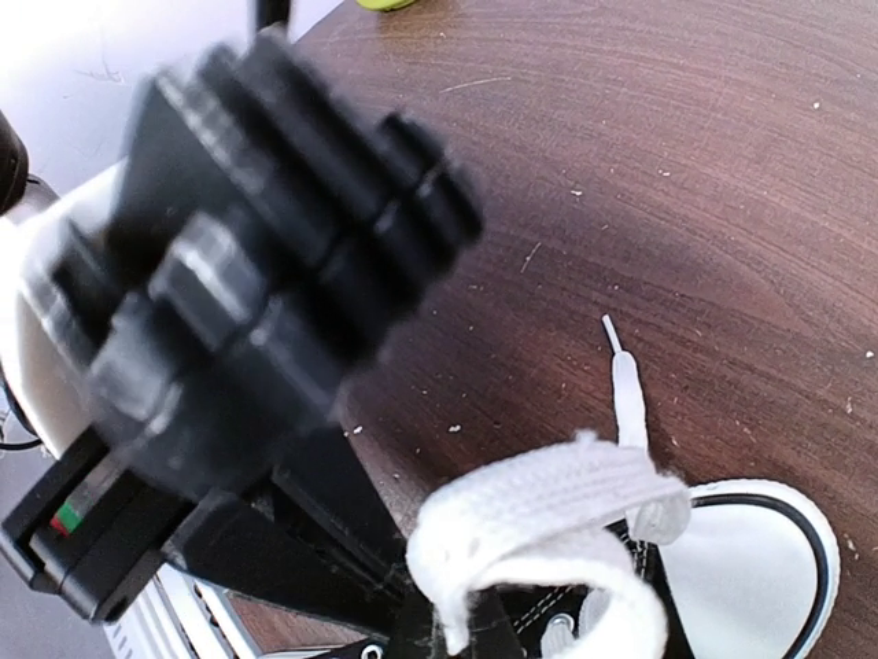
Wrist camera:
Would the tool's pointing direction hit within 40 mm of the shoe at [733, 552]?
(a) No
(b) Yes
a

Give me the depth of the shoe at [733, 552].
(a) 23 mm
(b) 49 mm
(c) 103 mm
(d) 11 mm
c

